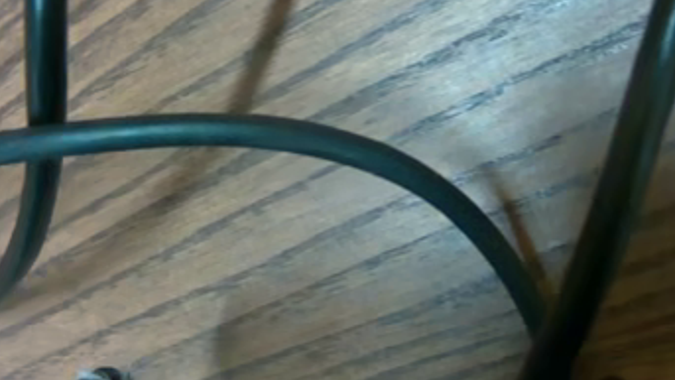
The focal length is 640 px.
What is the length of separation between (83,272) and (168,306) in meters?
0.022

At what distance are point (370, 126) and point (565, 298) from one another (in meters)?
0.043

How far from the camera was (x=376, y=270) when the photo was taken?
11.2 cm

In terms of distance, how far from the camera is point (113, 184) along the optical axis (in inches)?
5.20

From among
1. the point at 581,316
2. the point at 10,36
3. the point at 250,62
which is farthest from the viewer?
the point at 10,36

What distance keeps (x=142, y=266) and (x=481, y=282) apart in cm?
6.8

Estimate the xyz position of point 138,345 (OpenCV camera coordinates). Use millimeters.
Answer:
(-40, 31, 132)

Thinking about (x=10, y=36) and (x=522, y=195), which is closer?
(x=522, y=195)

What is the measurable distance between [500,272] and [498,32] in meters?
0.039

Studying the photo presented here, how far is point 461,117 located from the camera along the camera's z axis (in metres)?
0.105

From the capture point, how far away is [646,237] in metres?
0.095

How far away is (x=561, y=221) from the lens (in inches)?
3.92

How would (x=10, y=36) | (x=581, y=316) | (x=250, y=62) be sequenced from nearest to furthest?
(x=581, y=316) → (x=250, y=62) → (x=10, y=36)

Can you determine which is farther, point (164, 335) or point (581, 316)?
point (164, 335)

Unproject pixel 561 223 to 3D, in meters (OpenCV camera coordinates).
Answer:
(0.036, 0.005, 0.100)

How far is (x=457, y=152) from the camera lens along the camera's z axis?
0.345 ft

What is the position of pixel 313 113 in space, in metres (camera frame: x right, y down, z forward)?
(-0.004, -0.014, 0.115)

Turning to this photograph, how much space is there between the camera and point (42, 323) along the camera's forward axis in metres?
0.141

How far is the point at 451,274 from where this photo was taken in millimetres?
107

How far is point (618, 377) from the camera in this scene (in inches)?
3.82

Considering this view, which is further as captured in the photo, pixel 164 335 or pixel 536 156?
pixel 164 335

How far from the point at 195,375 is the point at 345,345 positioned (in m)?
0.032

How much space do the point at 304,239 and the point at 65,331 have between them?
0.060m
